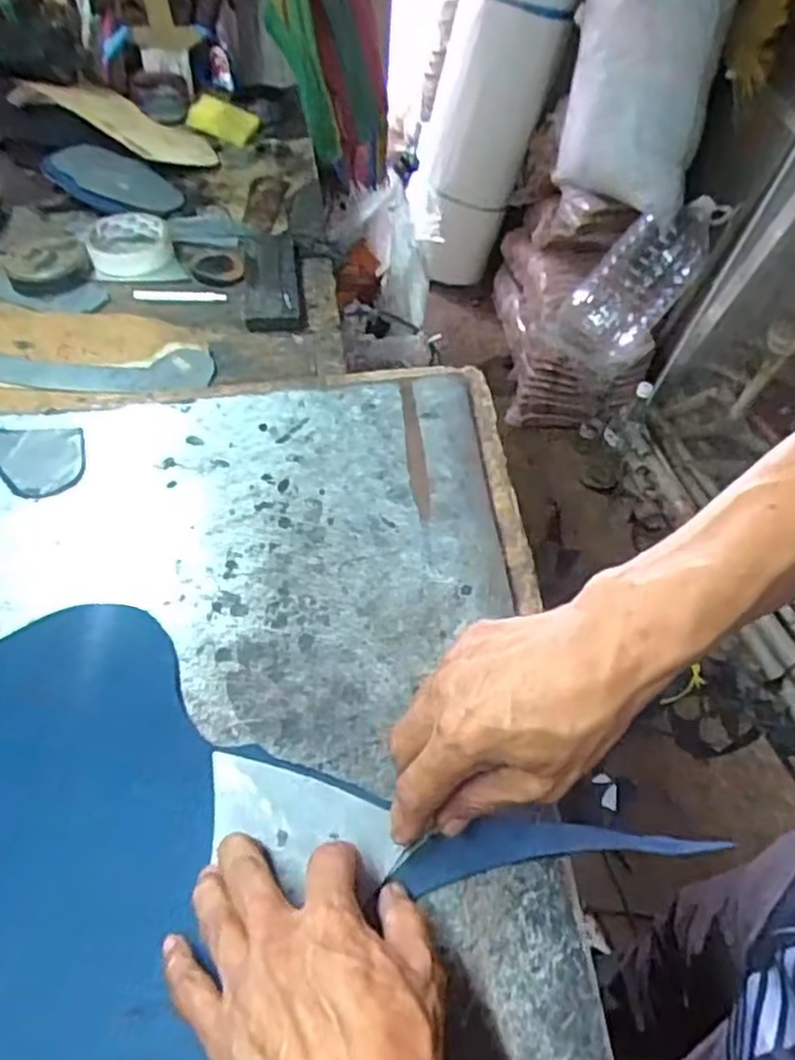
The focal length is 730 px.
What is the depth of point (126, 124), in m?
0.908
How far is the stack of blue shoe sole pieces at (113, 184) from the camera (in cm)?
86.9
